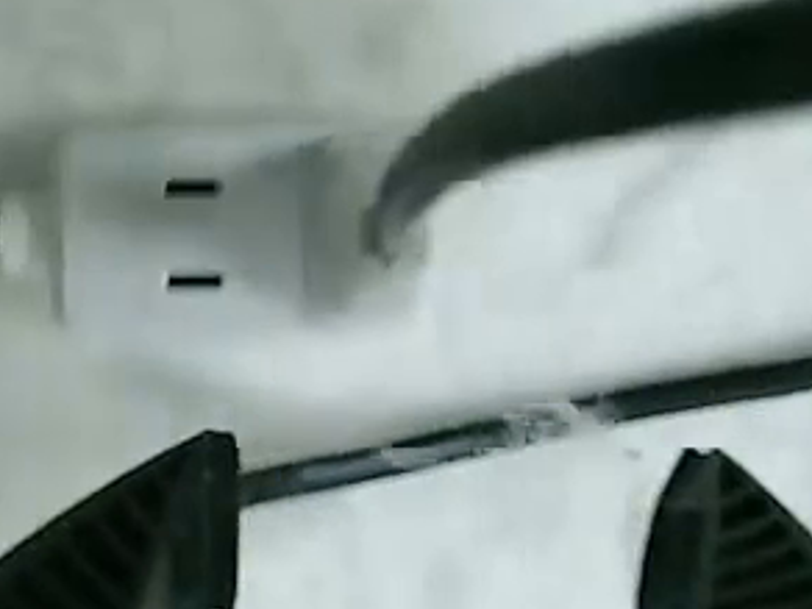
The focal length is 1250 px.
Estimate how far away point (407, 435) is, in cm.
18.2
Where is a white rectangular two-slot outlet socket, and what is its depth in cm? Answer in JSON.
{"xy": [196, 229], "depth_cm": 16.3}
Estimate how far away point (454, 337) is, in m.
0.181
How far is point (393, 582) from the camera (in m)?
0.183
